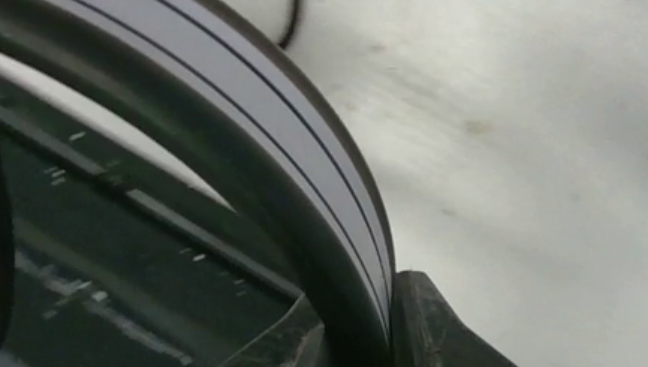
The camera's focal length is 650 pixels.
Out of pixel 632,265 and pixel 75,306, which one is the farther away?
Looking at pixel 632,265 and pixel 75,306, the one further back is pixel 75,306.
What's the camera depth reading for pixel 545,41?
The image puts pixel 545,41 at a depth of 265 millimeters.
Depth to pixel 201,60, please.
The depth of pixel 201,60 is 96 millimeters.
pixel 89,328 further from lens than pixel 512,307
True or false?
true
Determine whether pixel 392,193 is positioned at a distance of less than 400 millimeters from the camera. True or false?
true
